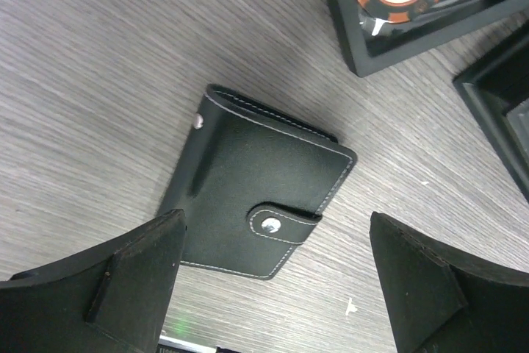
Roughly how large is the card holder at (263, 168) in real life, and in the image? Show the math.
True size ≈ 7.9 cm
Opposite edges: (178, 164), (316, 225)
Size in pixels = sqrt((316 - 178)^2 + (225 - 164)^2) = 151 px
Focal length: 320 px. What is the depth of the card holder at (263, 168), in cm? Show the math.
Distance = focal length * true size / size in pixels = 320 * 7.9 / 151 = 16.7 cm
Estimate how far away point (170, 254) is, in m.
0.130
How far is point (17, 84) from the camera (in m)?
0.136
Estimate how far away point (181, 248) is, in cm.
14.3
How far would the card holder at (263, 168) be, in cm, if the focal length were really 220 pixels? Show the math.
Distance = focal length * true size / size in pixels = 220 * 7.9 / 151 = 11.5 cm
